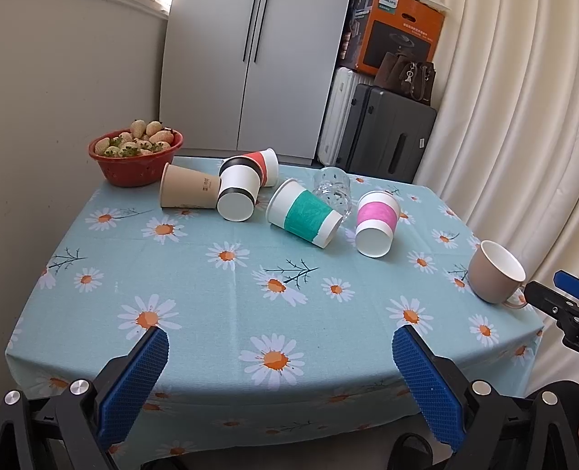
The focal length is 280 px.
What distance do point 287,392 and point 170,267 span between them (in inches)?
7.80

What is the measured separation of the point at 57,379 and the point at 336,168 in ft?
1.666

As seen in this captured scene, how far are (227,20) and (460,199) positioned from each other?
5.045 feet

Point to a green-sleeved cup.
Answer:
[305, 213]

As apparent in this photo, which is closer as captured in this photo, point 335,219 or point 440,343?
point 440,343

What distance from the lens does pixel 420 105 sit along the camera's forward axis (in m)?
1.172

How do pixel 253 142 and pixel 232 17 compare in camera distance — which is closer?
pixel 232 17

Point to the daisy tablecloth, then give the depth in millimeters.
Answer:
(208, 293), 298 millimeters

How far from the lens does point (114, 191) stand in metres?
0.427

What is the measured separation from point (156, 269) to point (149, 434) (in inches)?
7.99

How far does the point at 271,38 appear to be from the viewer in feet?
4.336

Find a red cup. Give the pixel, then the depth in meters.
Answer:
[262, 165], 0.479 meters

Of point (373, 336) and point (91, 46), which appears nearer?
point (373, 336)

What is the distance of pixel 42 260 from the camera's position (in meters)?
0.546

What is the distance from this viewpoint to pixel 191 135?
1598 mm

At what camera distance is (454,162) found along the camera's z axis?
115.5cm

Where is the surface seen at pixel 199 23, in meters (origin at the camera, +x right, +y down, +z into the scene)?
(-0.492, -1.203, 1.189)

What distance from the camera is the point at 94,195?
16.10 inches

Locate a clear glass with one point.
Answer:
[332, 190]

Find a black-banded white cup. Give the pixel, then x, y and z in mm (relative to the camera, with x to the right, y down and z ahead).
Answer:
[238, 193], at (-71, -59, 387)

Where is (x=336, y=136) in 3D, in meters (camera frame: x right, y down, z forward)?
(0.277, -0.589, 1.583)

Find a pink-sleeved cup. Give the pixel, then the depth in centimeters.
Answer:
(376, 229), 38.0 centimeters

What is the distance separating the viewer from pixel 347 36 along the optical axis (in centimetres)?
134.2
